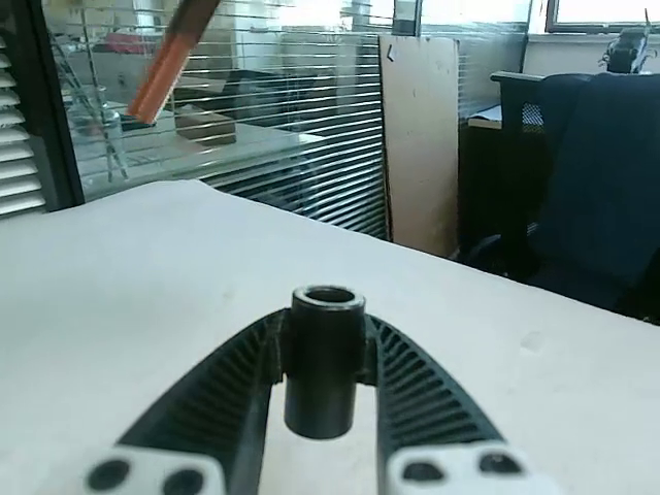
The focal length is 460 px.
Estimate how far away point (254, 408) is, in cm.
9.5
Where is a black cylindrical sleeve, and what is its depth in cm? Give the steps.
Location: (324, 360)
Edges: (320, 439), (324, 285)
Apparent size = sqrt((324 - 320)^2 + (439 - 285)^2) = 154 px
True size: about 4.3 cm
Depth = focal length * true size / apparent size = 460 * 4.3 / 154 = 12.8 cm
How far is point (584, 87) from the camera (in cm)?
57.1
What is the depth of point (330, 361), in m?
0.124
